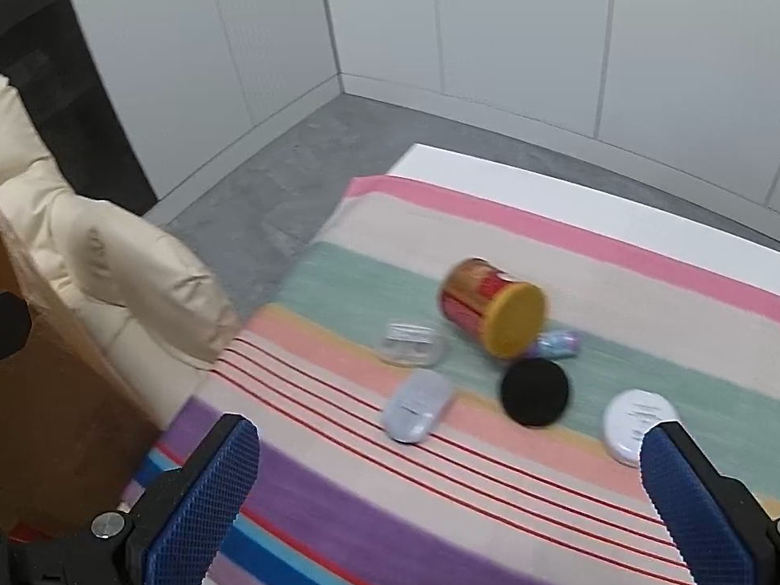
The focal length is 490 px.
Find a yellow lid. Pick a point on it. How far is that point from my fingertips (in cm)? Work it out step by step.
Where the fingertips would meet: pixel (450, 422), depth ≈ 12.9 cm
Yellow lid: pixel (517, 312), depth ≈ 33.8 cm
Forward = object depth − fingertip depth = 33.8 − 12.9 = 20.9 cm
Right of the fingertips ≈ 4.8 cm
Down from the fingertips ≈ -1.8 cm
Total distance = √(forward² + right² + down²) = √(20.9² + 4.8² + (-1.8)²) = 21.5 cm
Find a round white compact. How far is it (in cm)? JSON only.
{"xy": [633, 410], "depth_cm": 32.3}
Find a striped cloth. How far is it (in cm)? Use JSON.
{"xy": [491, 573], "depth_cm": 27.2}
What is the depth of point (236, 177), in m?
1.342
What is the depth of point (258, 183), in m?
1.311
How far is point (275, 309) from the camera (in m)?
0.419
